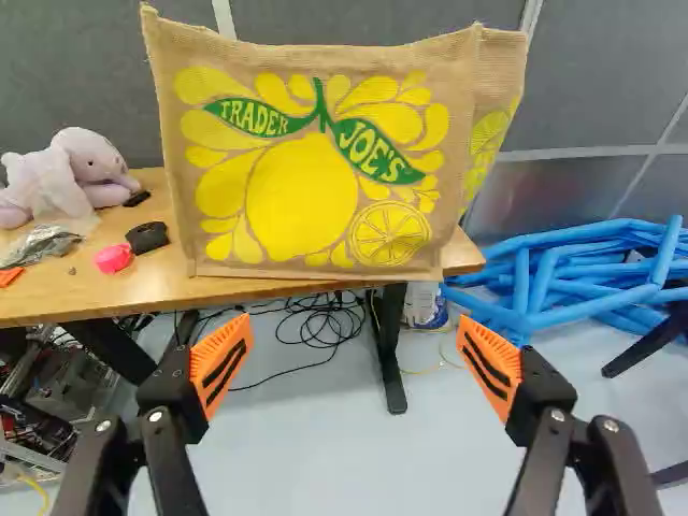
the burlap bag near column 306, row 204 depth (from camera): 15.8 in
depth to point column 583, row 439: 4.0 in
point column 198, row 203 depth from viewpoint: 15.1 in
